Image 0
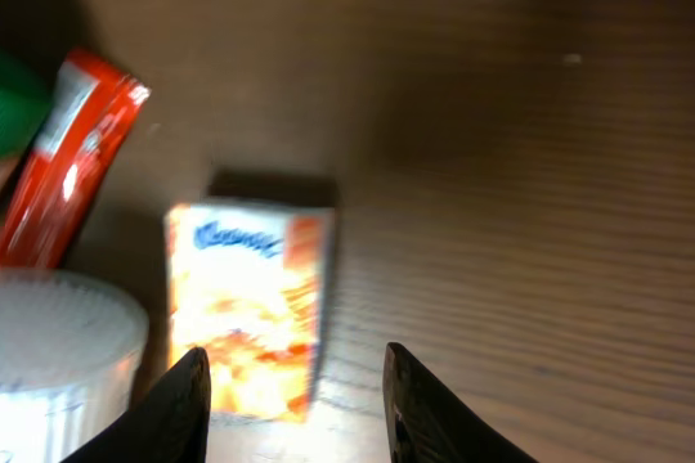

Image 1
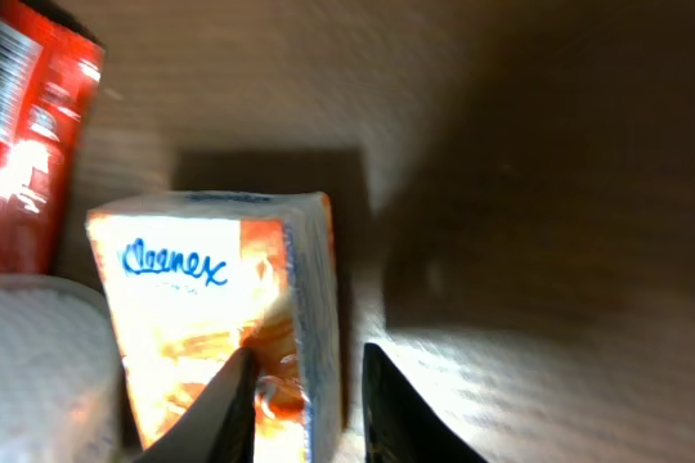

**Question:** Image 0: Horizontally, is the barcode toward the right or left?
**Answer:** left

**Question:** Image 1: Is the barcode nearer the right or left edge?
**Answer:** left

